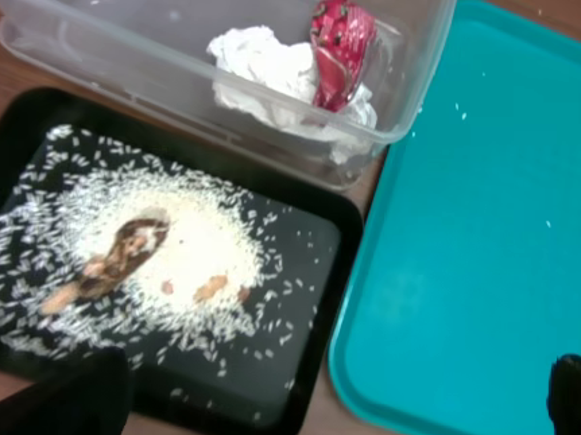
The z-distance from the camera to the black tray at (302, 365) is 335 mm.
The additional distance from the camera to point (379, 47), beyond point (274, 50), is 54 mm.
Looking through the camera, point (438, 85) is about 409 mm away.
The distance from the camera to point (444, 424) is 329 mm.
